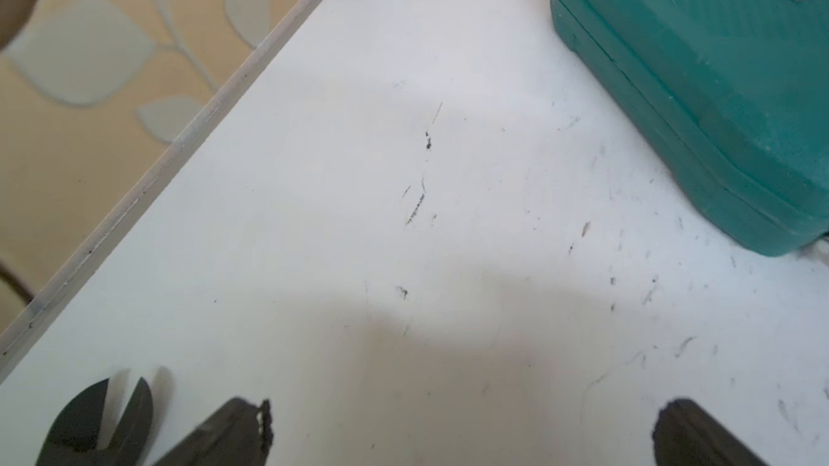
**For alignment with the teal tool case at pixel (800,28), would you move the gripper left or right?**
Right

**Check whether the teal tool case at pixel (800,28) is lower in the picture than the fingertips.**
No

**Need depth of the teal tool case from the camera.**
0.164 m

